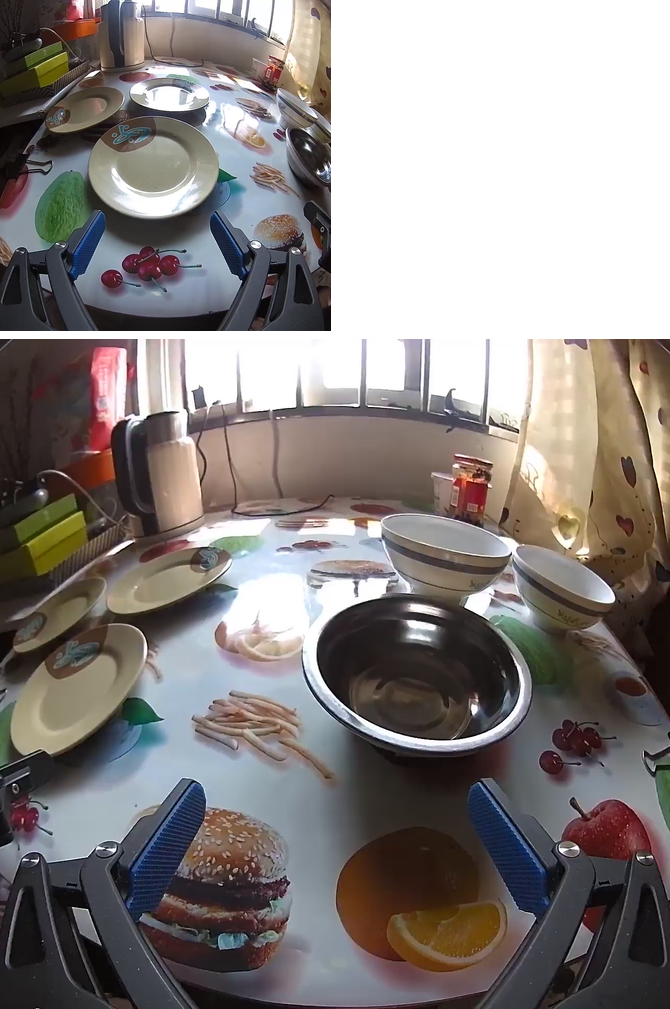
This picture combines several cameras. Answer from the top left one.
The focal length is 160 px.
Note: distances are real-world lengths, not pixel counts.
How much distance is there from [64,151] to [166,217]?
17.1cm

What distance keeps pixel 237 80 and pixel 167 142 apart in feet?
1.399

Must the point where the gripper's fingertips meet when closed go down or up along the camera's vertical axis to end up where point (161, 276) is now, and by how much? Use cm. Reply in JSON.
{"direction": "down", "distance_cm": 5.4}

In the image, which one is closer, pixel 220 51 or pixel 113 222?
pixel 113 222

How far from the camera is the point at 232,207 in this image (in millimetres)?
153

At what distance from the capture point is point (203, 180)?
160 mm

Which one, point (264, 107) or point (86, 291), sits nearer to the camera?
point (86, 291)

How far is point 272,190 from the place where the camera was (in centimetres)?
16.9

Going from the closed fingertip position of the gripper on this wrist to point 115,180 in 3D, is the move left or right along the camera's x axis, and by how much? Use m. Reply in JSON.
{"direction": "left", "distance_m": 0.045}

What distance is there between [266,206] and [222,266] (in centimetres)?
8.9

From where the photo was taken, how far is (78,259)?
0.198ft

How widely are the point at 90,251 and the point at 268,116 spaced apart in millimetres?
389

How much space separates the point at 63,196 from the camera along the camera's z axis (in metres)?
0.147

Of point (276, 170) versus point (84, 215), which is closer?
point (84, 215)

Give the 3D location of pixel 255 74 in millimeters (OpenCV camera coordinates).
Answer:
(373, -372, 482)

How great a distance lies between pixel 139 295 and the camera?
9.6 centimetres

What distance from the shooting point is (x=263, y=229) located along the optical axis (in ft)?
0.447

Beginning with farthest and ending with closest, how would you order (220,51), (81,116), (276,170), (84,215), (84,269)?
(220,51) > (81,116) > (276,170) > (84,215) > (84,269)

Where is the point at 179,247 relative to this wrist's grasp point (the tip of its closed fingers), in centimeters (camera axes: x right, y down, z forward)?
(2.1, 3.3, -0.3)

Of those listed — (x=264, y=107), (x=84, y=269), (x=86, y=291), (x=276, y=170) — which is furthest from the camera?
(x=264, y=107)

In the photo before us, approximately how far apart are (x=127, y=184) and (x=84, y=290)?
11.7 centimetres

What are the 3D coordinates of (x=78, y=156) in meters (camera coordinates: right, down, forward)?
(-0.115, -0.012, 0.185)

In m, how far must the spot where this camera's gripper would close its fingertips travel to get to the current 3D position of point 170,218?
0.022

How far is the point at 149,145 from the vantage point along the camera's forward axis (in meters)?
0.196

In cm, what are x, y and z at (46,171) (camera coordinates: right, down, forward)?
(-15.8, 0.7, 16.5)

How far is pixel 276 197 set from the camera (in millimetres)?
162
